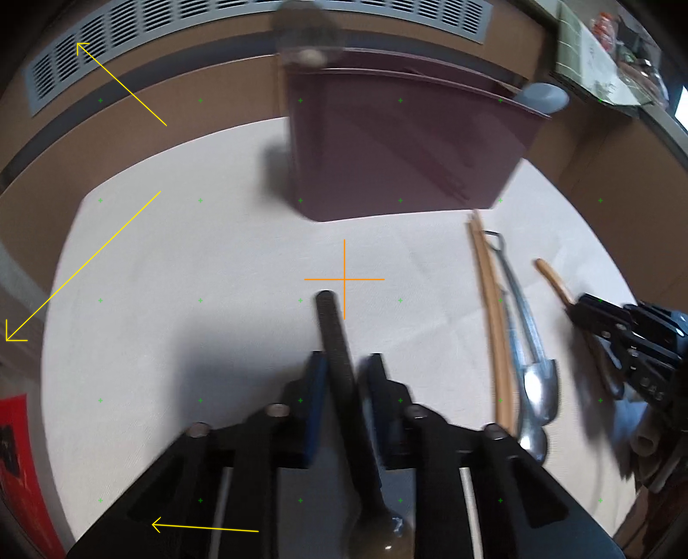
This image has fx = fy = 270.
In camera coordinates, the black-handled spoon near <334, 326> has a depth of 13.2 centimetres.
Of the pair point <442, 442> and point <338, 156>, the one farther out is point <338, 156>.
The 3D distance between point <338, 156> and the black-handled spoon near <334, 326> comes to 9.2 centimetres.
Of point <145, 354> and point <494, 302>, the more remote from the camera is point <494, 302>.
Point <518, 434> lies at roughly 10.6 centimetres from the camera.
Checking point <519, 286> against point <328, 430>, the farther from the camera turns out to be point <519, 286>.
